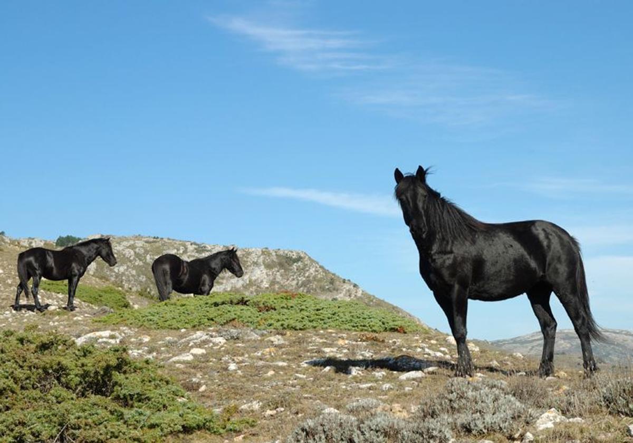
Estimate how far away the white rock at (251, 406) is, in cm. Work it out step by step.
Opposite edges: (239, 406), (260, 406)
Actual size ~ 31.0 cm
Apparent size = 260 - 239 = 21 px
Focal length ~ 660 px
Depth = focal length * actual size / apparent size = 660 * 31.0 / 21 = 974.3 cm
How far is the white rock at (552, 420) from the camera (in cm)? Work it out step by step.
Opposite edges: (534, 426), (561, 414)
Actual size ~ 31.2 cm
Apparent size = sqrt((561 - 534)**2 + (426 - 414)**2) = 30 px
Depth = focal length * actual size / apparent size = 660 * 31.2 / 30 = 686.4 cm
